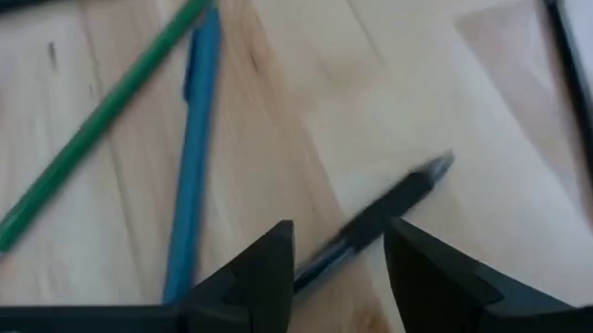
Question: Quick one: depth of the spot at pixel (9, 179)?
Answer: 147 mm

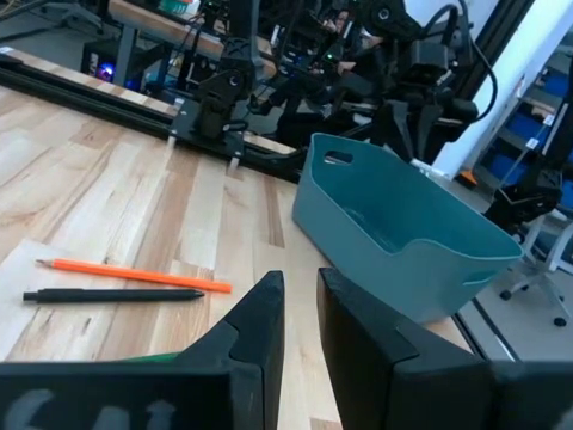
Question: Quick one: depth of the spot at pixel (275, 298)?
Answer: 84 mm

